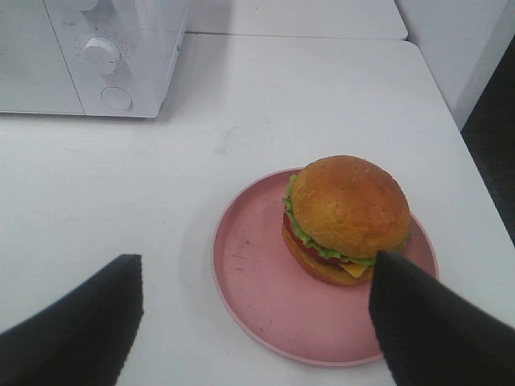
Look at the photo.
Q1. Should the TCP slide left or right to align with the burger @ (x=348, y=218)?
A1. Right.

Q2. How far does the hand have to reach forward to get level with the burger @ (x=348, y=218)? Report lengths in inches.
A2. 7.2 inches.

